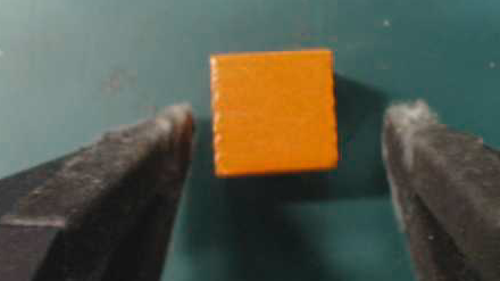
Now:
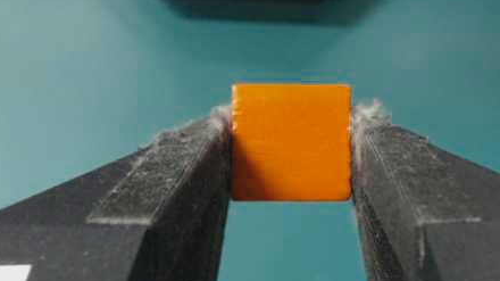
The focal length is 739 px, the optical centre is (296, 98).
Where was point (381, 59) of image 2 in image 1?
out of view
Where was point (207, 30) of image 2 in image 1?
out of view
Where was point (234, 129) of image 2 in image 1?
moved
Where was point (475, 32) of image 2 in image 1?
out of view
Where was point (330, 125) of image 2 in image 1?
moved
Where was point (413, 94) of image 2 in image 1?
out of view
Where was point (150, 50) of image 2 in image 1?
out of view
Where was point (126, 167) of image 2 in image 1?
on the gripper
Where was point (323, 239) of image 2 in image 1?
out of view
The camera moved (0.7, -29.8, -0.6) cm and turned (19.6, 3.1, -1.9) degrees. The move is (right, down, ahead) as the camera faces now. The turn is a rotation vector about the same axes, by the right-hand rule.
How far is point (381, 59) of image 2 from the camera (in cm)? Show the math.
Match in image 1: out of view, so can't triangulate
Depth ≈ 35.5 cm
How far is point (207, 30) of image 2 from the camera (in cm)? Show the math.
Match in image 1: out of view, so can't triangulate
Depth ≈ 35.3 cm
